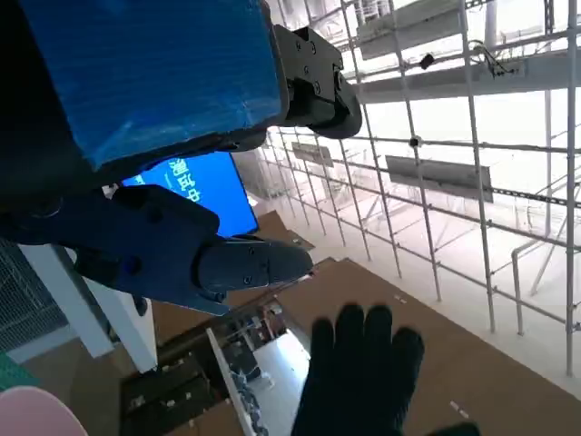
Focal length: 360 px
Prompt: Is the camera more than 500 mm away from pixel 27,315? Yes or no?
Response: yes

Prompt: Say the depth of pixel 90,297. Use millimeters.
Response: 939 mm

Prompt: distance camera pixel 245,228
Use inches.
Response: 50.2 in

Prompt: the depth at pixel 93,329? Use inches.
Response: 36.4 in

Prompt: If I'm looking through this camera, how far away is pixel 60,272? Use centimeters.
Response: 87.0 cm

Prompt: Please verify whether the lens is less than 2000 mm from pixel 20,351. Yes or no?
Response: yes

